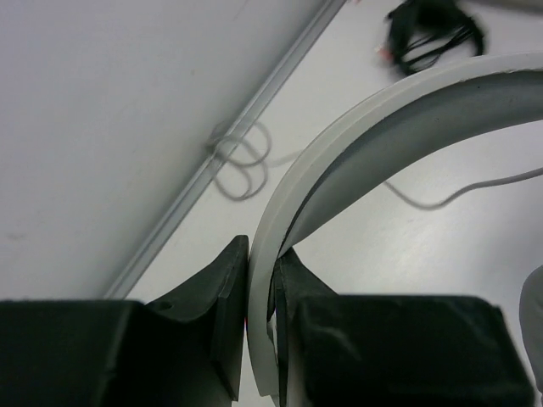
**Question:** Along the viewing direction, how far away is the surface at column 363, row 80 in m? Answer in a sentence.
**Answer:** The camera is 0.661 m from the surface at column 363, row 80.

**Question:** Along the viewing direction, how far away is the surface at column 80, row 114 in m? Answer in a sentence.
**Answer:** The camera is 0.488 m from the surface at column 80, row 114.

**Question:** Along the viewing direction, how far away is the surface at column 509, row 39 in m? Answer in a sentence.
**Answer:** The camera is 0.605 m from the surface at column 509, row 39.

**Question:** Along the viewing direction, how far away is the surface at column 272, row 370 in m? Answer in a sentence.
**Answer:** The camera is 0.117 m from the surface at column 272, row 370.

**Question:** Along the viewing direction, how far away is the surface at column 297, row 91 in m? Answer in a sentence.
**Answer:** The camera is 0.699 m from the surface at column 297, row 91.

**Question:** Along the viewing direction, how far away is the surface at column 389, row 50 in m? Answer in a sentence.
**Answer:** The camera is 0.636 m from the surface at column 389, row 50.

